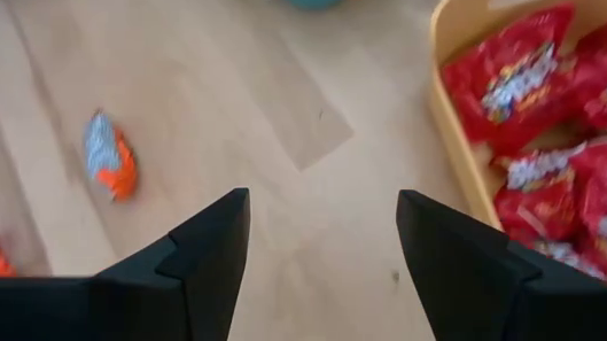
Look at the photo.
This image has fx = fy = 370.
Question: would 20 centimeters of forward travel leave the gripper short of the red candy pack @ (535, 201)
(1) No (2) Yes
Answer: 1

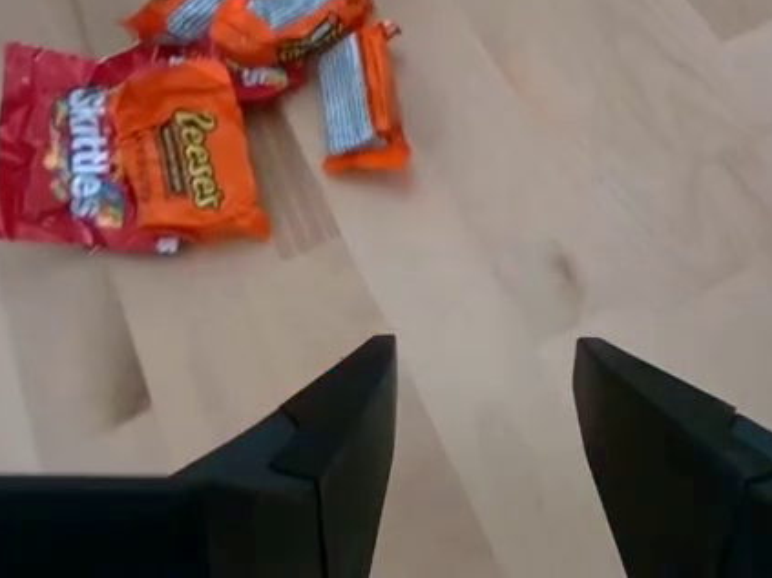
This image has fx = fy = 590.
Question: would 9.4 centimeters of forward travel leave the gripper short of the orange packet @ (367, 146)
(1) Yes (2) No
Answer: 1

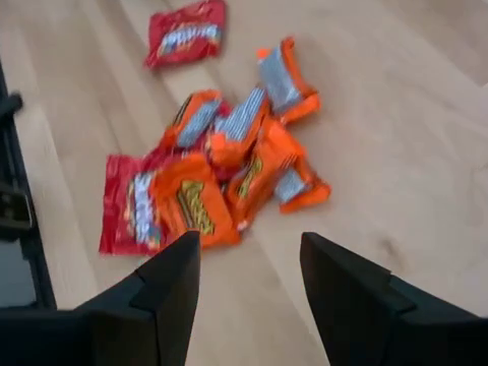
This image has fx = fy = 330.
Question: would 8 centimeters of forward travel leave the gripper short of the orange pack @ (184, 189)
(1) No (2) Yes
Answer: 2

